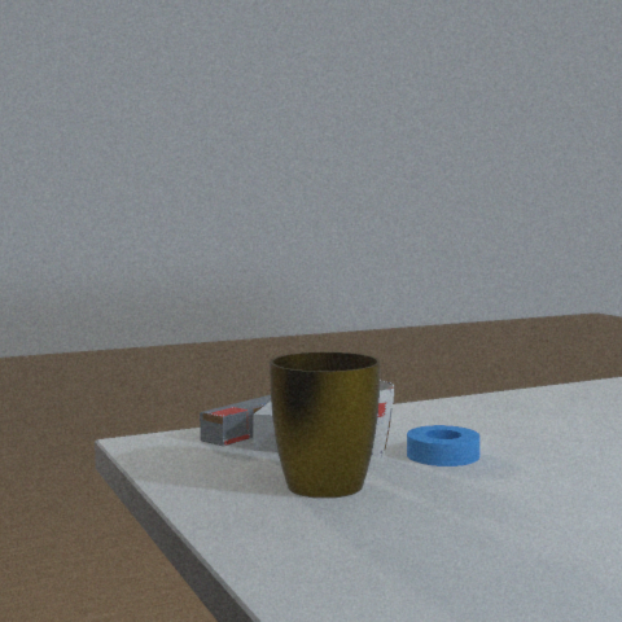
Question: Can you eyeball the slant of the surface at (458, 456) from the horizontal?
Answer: 90 degrees

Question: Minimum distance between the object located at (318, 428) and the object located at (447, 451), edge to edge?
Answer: 6 cm

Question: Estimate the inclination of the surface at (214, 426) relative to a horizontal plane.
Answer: 90 degrees

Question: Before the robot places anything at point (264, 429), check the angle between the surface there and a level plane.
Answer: 90 degrees

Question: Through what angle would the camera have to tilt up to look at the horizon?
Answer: 7 degrees

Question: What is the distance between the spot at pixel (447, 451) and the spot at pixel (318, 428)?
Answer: 15 cm

